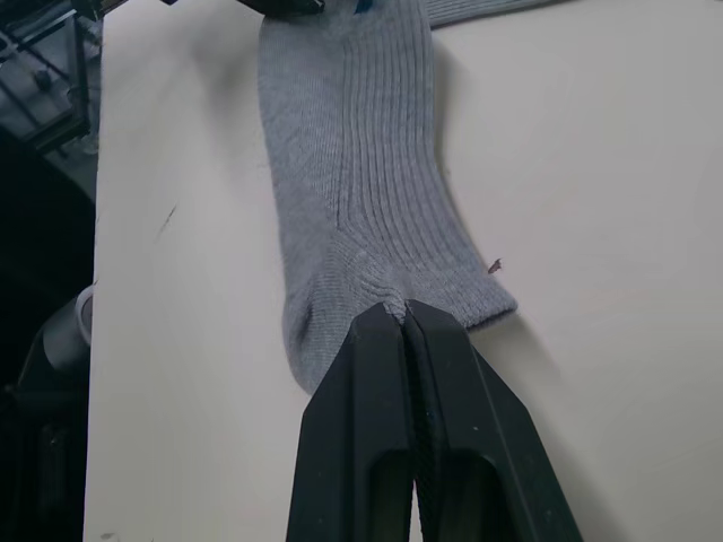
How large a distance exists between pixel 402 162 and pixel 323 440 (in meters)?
0.12

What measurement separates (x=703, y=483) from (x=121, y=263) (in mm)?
221

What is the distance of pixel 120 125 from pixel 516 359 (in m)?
0.25

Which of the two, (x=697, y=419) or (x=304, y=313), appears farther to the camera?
(x=304, y=313)

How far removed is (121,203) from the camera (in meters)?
0.22

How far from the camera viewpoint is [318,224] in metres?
0.16

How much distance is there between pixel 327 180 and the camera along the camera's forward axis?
0.542ft

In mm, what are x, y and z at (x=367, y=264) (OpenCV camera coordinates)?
(3, -2, 136)

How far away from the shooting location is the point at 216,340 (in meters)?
0.16

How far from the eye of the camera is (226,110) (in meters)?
0.23

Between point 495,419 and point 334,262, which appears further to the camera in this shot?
point 334,262

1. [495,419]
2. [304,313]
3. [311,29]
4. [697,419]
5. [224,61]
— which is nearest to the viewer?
[495,419]

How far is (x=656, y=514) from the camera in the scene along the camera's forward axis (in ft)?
0.34

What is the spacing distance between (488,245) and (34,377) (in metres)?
0.35

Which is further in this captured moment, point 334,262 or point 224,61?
point 224,61

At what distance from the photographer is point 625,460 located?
0.358ft

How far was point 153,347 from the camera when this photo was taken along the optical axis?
0.568 ft

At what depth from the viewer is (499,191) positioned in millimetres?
155

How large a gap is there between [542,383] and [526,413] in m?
0.06

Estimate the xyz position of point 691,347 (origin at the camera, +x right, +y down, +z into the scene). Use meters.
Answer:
(0.090, 0.020, 0.116)

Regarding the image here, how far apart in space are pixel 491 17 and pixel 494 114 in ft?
0.20

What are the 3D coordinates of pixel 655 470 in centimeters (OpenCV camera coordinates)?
(7.3, 4.9, 10.6)

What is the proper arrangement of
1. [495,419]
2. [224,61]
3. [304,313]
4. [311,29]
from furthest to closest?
[224,61], [311,29], [304,313], [495,419]
